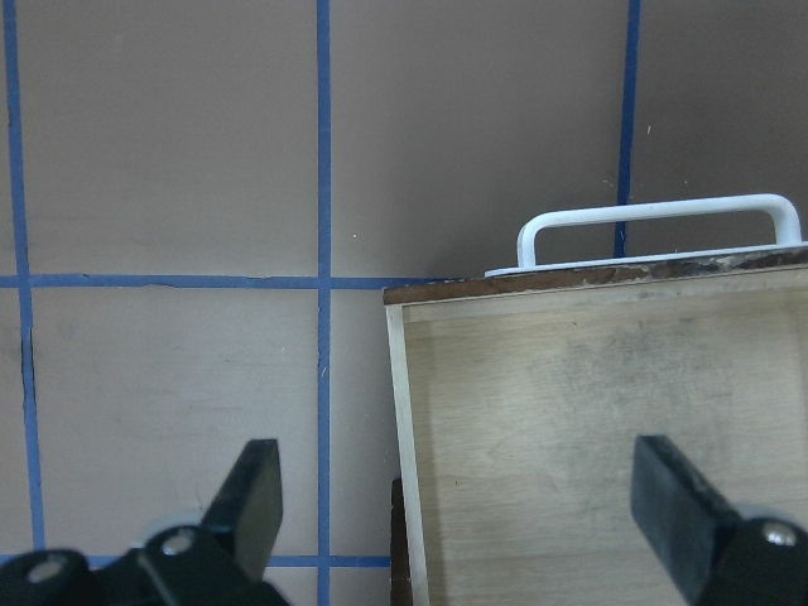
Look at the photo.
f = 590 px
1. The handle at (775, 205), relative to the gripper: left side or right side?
Right
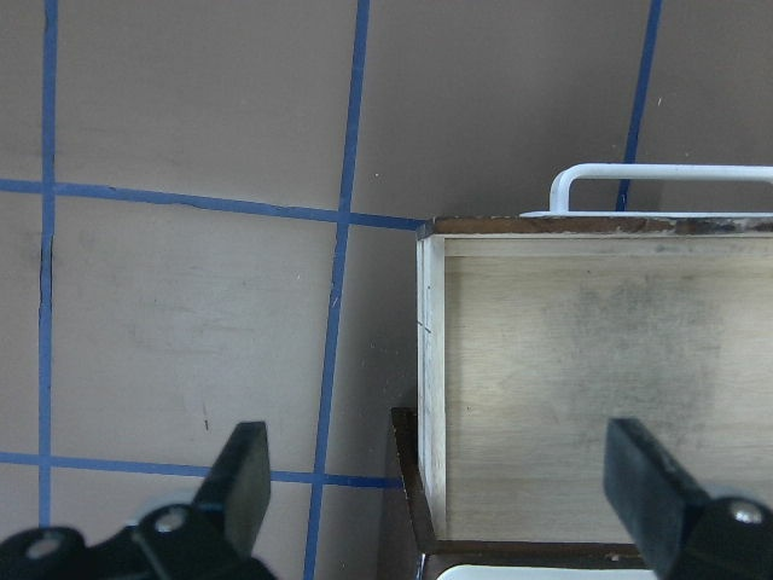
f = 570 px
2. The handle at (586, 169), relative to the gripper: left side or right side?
Right
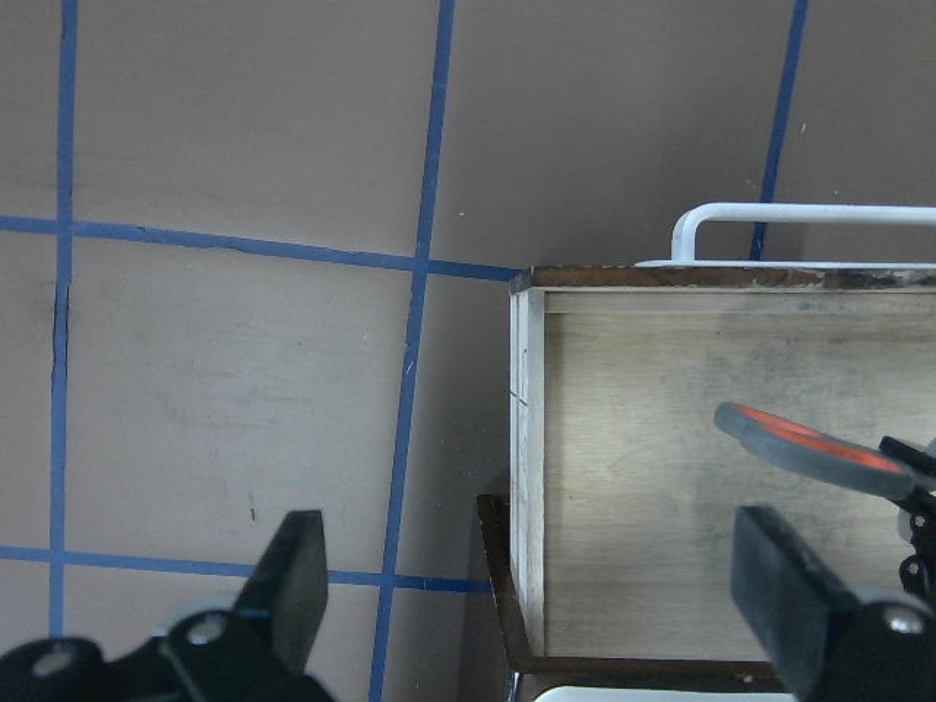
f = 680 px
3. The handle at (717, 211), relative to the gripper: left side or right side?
Right
